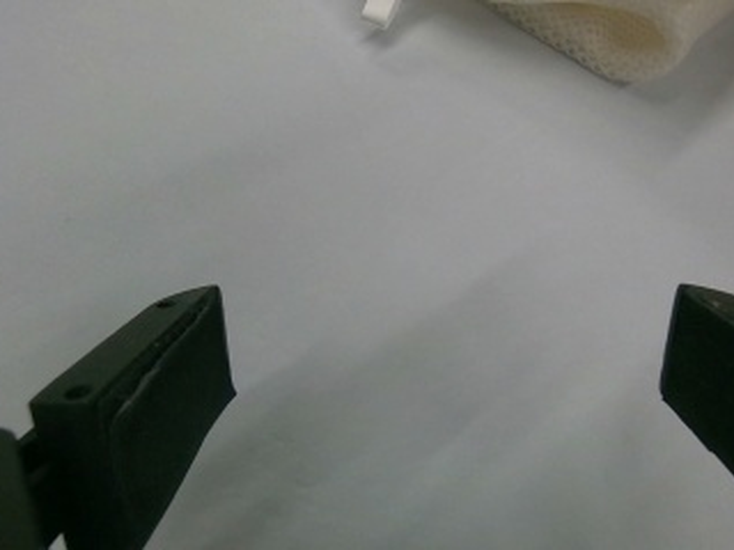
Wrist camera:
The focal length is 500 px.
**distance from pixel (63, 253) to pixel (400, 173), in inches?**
roughly 4.0 in

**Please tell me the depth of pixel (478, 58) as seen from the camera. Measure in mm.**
roughly 197 mm

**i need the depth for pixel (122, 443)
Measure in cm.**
roughly 6.2 cm

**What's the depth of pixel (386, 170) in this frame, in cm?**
roughly 16.6 cm

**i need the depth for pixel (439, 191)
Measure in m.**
roughly 0.164 m

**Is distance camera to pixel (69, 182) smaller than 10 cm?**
nope

